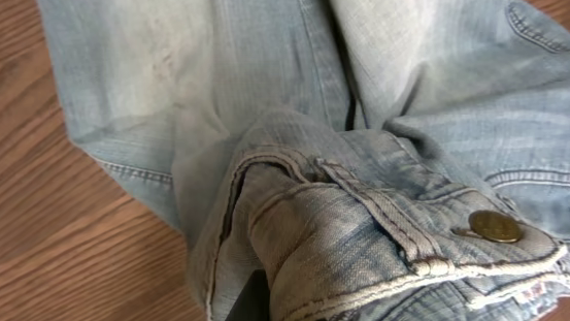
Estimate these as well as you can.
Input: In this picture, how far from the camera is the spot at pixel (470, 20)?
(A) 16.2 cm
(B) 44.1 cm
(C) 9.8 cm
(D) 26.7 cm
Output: D
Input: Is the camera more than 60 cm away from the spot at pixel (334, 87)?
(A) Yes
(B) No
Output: B
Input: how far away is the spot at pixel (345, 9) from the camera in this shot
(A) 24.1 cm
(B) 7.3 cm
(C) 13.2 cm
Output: A
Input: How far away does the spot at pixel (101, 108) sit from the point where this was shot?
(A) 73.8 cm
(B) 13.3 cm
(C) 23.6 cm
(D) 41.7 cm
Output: C
